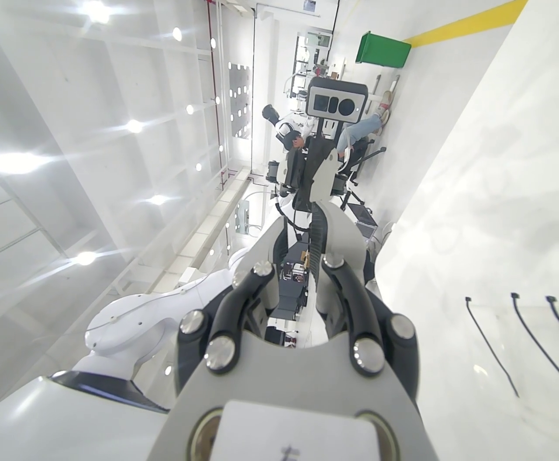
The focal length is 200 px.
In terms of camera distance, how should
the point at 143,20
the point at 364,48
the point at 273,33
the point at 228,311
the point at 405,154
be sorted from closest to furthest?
the point at 228,311, the point at 405,154, the point at 364,48, the point at 143,20, the point at 273,33

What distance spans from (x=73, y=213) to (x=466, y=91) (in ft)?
16.760

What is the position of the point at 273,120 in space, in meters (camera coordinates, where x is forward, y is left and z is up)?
(2.638, 0.309, 1.291)

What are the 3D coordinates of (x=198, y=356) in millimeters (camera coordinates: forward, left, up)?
(61, 31, -44)

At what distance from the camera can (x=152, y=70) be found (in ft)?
13.050

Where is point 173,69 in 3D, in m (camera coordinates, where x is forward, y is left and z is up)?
(4.353, 2.742, 3.262)

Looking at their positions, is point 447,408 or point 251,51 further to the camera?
point 251,51

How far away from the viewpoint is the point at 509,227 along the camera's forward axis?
0.769ft

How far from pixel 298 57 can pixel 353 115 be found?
7.537 meters

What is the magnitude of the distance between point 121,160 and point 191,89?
2.526 metres

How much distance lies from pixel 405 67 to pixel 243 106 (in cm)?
597.0

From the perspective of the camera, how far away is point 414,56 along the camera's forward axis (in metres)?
1.853

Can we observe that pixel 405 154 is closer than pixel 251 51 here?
Yes

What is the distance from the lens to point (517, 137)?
9.56 inches

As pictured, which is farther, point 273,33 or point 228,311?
point 273,33

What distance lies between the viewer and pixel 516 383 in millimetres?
199

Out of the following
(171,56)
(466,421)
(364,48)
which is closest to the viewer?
(466,421)

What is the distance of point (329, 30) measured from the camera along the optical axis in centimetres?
566.5

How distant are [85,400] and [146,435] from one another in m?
0.105

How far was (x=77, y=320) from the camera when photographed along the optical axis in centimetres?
328.9

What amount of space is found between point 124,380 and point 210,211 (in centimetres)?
643.6

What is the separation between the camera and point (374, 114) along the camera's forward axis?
7.243 ft

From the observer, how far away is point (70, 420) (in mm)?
257
